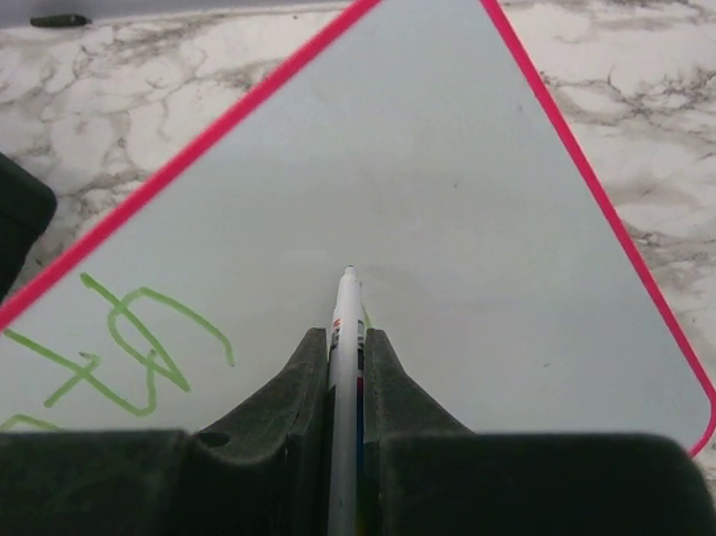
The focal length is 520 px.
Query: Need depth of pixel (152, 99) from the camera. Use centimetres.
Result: About 52.6 cm.
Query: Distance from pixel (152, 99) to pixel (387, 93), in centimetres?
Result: About 41.3 cm.
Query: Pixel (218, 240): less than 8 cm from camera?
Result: No.
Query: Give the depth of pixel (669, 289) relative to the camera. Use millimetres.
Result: About 344 mm.
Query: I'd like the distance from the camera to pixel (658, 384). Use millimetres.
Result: About 267 mm.
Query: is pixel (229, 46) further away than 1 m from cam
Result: No.
